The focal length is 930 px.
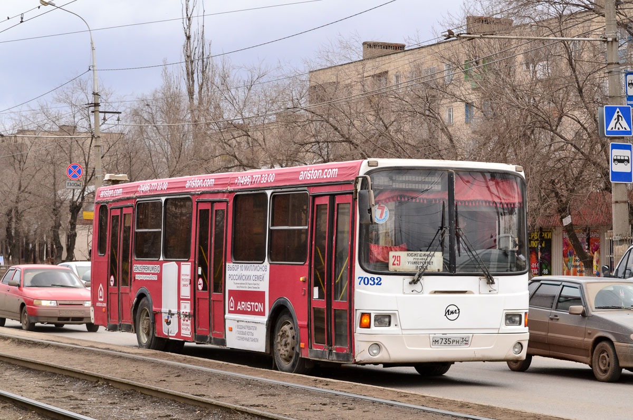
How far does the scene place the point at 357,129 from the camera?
2992cm

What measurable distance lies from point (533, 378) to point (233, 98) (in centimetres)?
2794

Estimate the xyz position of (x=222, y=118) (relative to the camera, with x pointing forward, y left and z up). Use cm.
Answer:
(3881, 390, 382)

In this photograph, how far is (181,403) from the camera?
959cm

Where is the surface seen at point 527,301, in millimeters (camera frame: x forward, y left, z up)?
(11828, -2673, -1157)

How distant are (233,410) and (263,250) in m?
4.45

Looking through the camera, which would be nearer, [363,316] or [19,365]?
[363,316]

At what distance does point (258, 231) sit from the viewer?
13156 millimetres

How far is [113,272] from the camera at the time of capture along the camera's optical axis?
17453mm

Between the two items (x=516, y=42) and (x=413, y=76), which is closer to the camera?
(x=516, y=42)

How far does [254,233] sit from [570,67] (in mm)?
13746

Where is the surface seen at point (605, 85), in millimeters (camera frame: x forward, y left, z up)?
(24734, -7674, 3302)

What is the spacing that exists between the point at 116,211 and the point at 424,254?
8.07 metres

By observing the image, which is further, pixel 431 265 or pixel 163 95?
pixel 163 95

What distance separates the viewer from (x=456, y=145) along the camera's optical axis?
2762cm

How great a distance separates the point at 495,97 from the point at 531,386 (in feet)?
49.4

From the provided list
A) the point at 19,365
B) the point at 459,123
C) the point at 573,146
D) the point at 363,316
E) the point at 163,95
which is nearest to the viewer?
the point at 363,316

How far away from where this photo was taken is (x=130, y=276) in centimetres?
1677

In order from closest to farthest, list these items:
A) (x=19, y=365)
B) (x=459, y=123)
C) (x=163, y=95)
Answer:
(x=19, y=365) < (x=459, y=123) < (x=163, y=95)

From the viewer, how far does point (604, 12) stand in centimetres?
1978

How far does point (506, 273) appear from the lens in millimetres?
11633

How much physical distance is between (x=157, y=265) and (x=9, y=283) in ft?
29.6

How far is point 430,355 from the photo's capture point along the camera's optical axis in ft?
36.7
